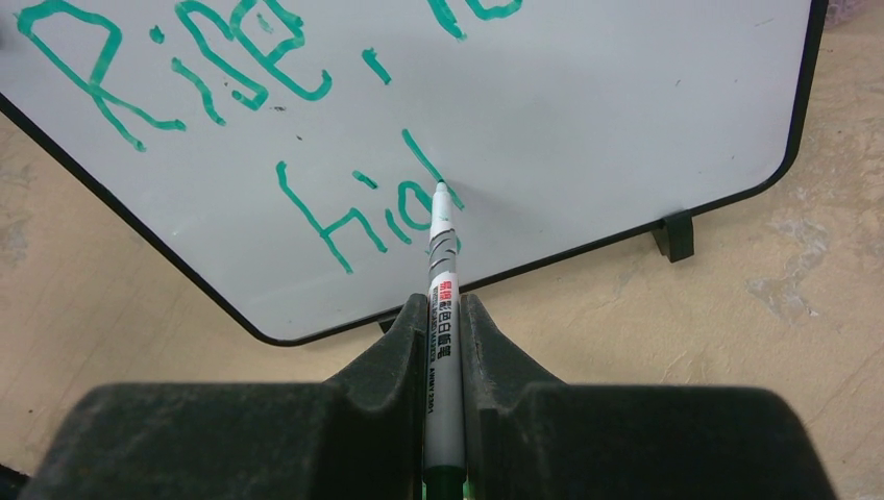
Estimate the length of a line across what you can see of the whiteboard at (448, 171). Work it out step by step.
Real size ≈ 32.0 cm
Edges: (72, 171), (784, 171)
Apparent size = 784 − 72 = 712 px
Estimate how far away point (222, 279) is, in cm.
22.9
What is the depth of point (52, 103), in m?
0.163
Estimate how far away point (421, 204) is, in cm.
21.2
